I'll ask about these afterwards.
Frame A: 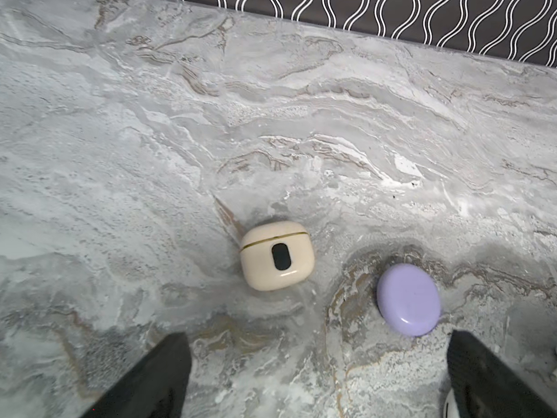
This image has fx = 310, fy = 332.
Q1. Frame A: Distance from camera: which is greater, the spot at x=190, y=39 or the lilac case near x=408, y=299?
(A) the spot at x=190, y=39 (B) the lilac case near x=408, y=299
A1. (A) the spot at x=190, y=39

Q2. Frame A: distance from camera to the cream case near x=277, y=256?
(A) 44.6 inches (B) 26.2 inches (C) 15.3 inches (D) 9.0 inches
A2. (D) 9.0 inches

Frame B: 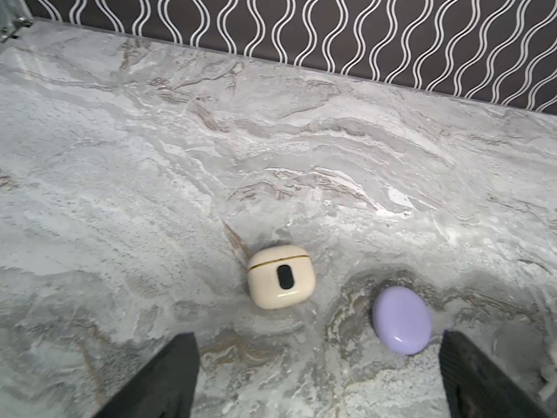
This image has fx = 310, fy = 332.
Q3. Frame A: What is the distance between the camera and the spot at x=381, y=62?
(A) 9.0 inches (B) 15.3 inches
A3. (B) 15.3 inches

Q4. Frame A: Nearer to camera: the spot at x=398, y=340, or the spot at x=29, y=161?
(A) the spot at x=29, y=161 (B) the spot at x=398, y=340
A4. (B) the spot at x=398, y=340

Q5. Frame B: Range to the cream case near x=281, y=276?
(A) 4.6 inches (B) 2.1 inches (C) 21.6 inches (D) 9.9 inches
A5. (D) 9.9 inches

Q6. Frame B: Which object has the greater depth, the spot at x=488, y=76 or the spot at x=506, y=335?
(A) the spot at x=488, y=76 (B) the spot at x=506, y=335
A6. (A) the spot at x=488, y=76

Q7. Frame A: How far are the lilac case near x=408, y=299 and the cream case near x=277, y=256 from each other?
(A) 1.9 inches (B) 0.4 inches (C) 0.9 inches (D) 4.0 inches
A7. (D) 4.0 inches

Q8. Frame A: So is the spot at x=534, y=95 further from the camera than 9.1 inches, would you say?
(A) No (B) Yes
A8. (B) Yes

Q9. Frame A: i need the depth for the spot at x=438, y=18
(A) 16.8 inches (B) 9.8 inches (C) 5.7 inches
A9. (A) 16.8 inches

